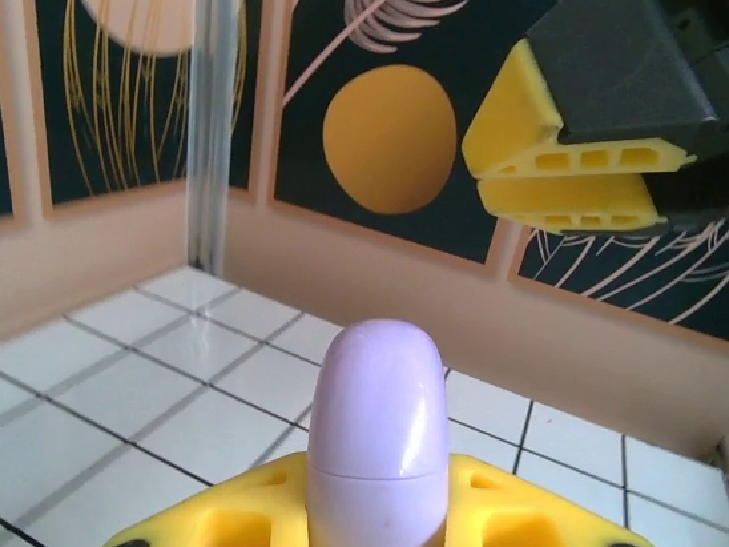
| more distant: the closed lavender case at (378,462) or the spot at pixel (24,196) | The spot at pixel (24,196). |
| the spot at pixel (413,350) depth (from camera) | 7.6 cm. |
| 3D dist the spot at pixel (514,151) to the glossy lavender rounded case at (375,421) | 11.1 cm. |
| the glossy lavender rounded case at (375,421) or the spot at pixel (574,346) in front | The glossy lavender rounded case at (375,421). |
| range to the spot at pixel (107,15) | 56.3 cm. |
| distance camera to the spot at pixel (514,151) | 15.4 cm. |
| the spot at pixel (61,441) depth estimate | 42.2 cm. |
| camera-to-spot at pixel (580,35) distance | 14.6 cm. |
